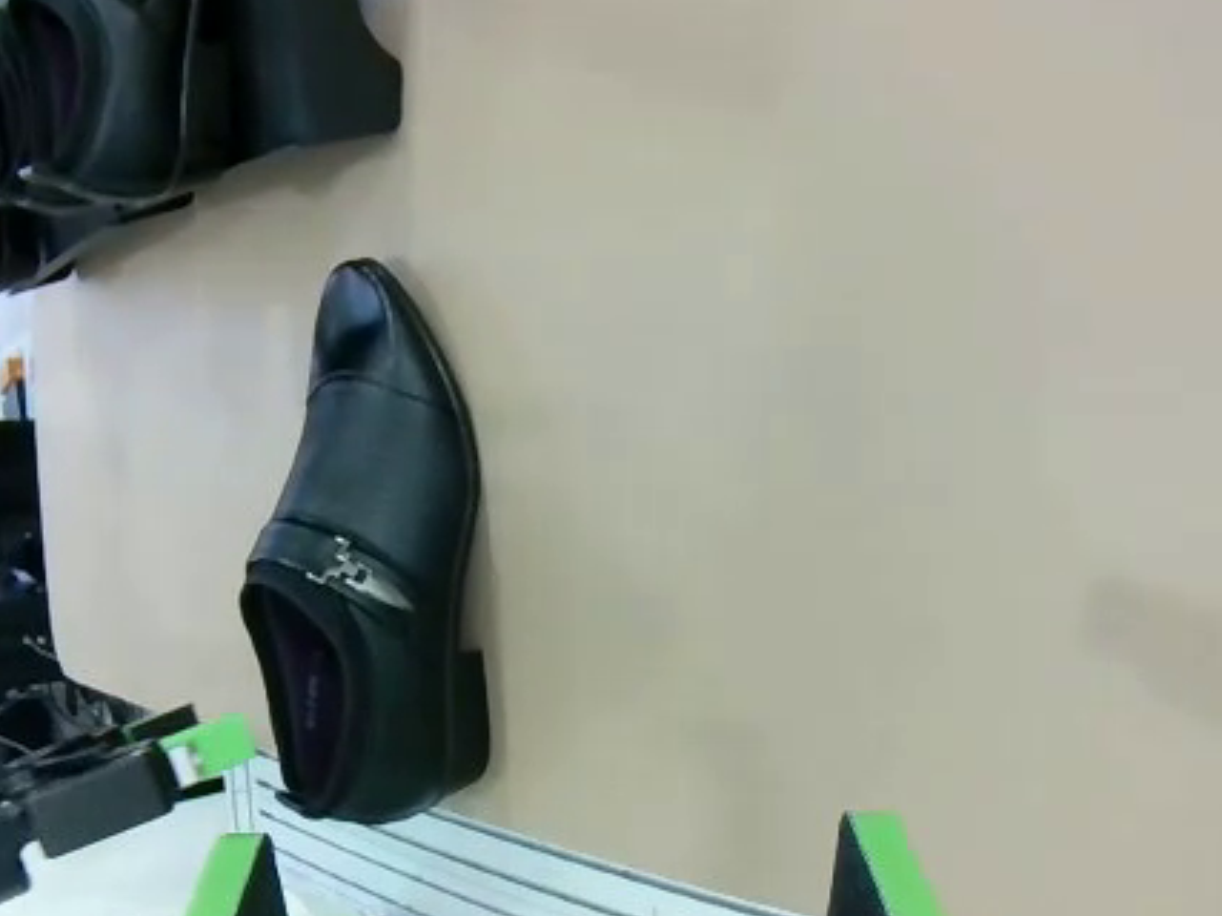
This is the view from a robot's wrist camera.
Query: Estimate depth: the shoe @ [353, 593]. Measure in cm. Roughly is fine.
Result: Maybe 45 centimeters.
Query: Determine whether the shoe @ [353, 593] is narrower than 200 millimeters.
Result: Yes
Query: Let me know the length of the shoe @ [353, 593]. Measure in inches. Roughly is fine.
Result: Probably 11 inches.
